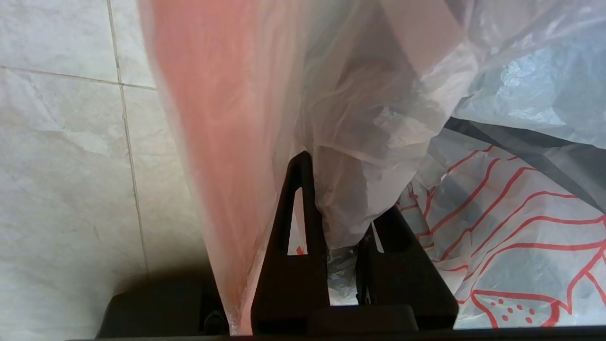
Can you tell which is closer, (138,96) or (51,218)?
(138,96)

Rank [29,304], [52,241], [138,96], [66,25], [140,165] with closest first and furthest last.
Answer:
[66,25] < [138,96] < [140,165] < [52,241] < [29,304]

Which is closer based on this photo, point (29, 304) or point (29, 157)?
point (29, 157)

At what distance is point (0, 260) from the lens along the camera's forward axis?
0.51 metres

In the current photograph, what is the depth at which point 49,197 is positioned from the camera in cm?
43.8

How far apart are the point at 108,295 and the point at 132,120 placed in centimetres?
43.6

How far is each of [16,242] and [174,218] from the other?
25.1 cm

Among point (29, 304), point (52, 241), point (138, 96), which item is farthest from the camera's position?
point (29, 304)

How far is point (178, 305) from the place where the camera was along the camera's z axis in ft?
1.59

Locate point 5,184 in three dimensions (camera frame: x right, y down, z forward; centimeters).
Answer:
(-40.3, 1.6, 41.2)

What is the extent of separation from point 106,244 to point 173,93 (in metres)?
0.33

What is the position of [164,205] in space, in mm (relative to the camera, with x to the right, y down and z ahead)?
(-218, 51, 480)

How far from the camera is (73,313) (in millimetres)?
645

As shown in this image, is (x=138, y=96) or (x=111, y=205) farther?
(x=111, y=205)

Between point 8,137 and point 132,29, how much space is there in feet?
0.71

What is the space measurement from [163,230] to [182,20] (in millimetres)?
354

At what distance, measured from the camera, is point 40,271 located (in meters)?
0.54

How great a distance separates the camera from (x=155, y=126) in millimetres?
390

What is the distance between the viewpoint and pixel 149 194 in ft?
1.52

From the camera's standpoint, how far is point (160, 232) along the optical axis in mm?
519

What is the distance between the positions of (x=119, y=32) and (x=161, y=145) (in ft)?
0.47

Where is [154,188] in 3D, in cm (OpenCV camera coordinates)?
(-22.3, 2.3, 45.6)

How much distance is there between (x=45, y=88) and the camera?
0.34 metres
